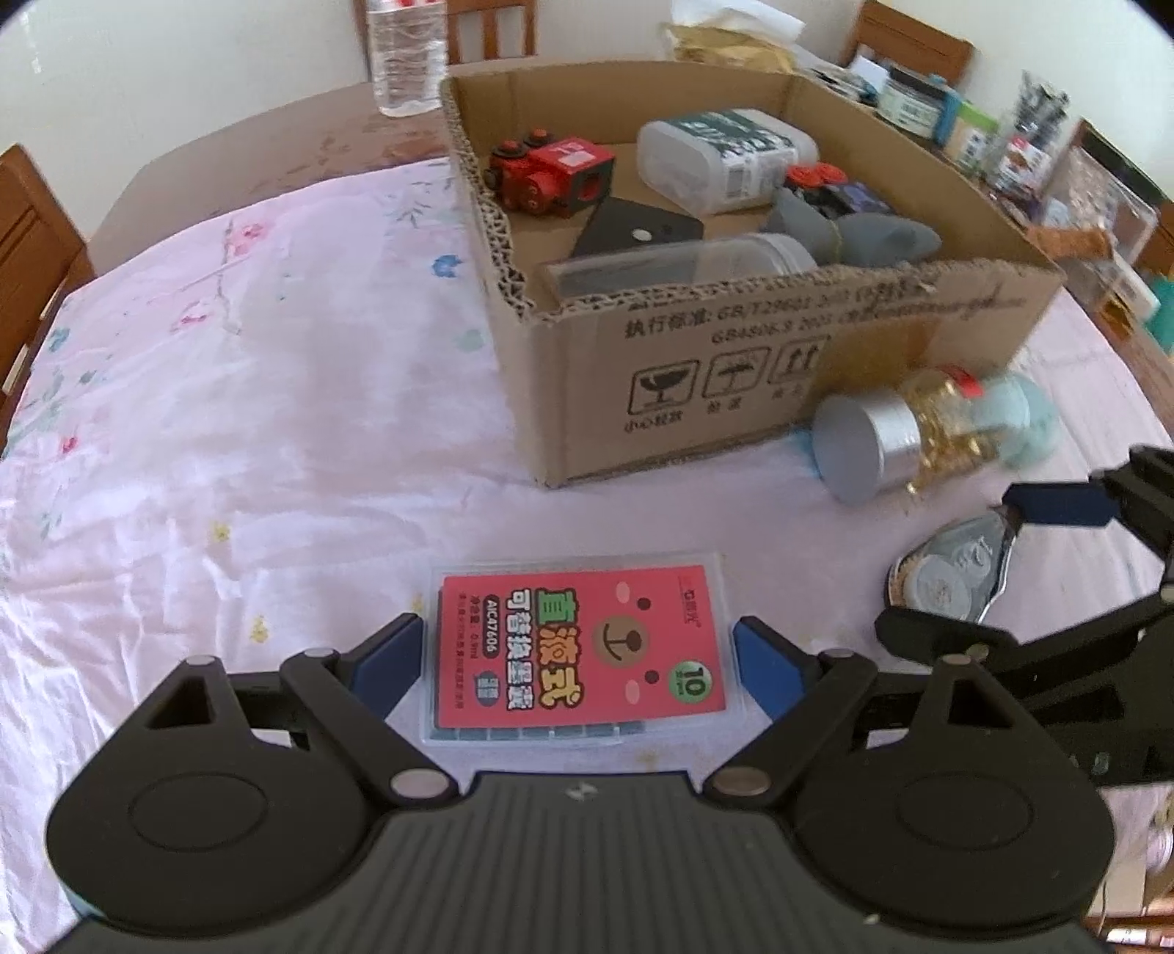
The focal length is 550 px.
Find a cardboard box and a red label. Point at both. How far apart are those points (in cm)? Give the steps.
Cardboard box: pixel (654, 376), depth ≈ 14.6 cm
Red label: pixel (577, 647), depth ≈ 14.1 cm
Offset across the image ≈ 7.6 cm
Depth offset = 14.6 - 14.1 = 0.5 cm
Straight-line distance = √(offset across the image² + depth offset²) = √(7.6² + 0.5²) = 7.6 cm
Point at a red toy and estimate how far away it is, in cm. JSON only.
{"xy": [540, 177], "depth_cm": 22.7}
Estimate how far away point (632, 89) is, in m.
0.277
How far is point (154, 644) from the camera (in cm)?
14.1
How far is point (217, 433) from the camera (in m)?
0.186
